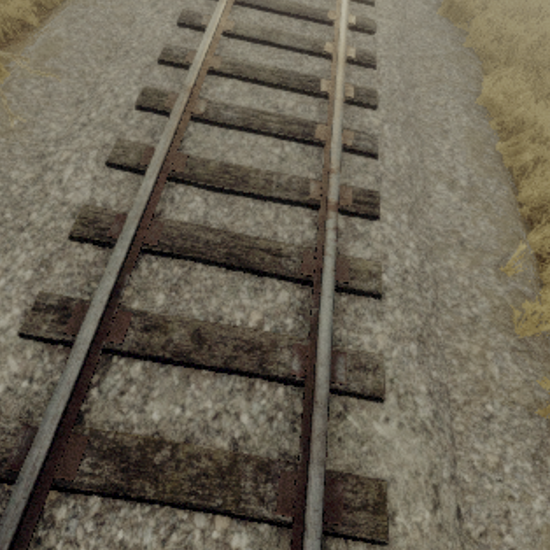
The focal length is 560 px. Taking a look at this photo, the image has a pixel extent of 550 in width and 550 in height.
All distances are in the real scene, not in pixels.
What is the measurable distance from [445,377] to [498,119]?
4.58m

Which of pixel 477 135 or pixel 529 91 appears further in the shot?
pixel 529 91

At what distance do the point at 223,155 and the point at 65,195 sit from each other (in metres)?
1.54

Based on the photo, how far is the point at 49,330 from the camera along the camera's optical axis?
3.72m

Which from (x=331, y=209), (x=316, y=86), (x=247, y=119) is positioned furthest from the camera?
(x=316, y=86)

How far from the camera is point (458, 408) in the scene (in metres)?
4.06

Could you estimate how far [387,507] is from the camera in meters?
3.26

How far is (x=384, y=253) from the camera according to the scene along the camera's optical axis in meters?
4.94

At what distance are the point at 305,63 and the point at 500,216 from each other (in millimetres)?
3008

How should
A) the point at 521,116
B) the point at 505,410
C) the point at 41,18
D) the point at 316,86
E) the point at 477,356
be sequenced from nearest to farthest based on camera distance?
1. the point at 505,410
2. the point at 477,356
3. the point at 316,86
4. the point at 521,116
5. the point at 41,18

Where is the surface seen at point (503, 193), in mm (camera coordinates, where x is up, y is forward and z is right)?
(847, 6314, 2496)

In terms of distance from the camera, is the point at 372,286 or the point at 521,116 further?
the point at 521,116

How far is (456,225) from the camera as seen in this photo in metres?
5.65

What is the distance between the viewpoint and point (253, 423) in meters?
3.53

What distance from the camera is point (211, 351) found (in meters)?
3.81

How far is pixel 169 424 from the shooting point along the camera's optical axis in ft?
11.2

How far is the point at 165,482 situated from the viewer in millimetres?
3094

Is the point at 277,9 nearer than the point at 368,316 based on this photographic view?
No

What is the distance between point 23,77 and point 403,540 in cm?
585

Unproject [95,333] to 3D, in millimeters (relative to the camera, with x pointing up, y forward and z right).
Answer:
(-392, 3560, -1151)

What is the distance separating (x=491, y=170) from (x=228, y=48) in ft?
11.2

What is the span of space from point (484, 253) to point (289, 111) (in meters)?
2.56

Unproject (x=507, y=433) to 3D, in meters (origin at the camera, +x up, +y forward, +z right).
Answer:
(-1.17, 3.98, 1.69)
